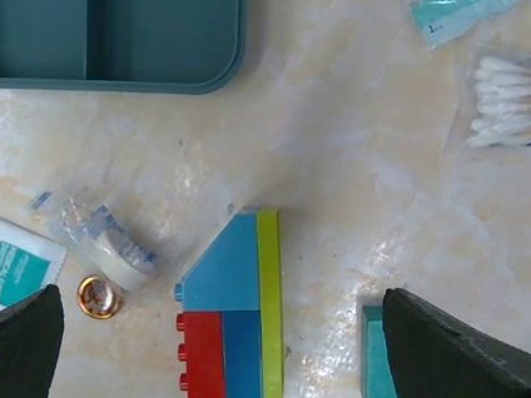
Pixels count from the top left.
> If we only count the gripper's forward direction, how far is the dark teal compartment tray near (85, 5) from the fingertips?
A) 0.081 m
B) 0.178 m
B
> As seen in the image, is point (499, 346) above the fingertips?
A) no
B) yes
A
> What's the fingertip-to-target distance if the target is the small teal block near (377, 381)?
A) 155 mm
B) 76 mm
A
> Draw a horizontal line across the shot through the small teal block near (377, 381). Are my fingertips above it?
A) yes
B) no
A
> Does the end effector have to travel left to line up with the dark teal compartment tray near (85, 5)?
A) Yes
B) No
A
